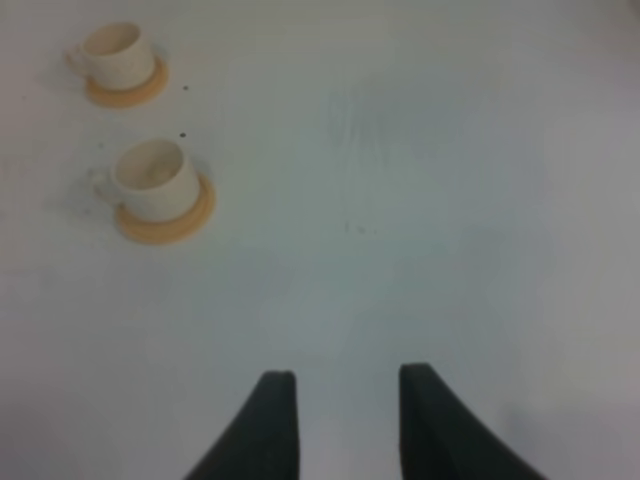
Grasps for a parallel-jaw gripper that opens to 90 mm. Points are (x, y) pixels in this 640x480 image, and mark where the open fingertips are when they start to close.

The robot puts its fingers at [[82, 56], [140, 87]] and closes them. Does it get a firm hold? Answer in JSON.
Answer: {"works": true}

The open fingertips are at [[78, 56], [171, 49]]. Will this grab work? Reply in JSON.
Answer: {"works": true}

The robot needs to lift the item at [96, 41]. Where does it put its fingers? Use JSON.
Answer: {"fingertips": [[76, 65], [166, 54]]}

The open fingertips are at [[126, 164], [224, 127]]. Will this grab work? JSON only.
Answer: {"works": false, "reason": "slips"}

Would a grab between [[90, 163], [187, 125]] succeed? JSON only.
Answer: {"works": false, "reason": "misses"}

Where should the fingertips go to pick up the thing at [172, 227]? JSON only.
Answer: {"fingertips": [[100, 203], [208, 187]]}

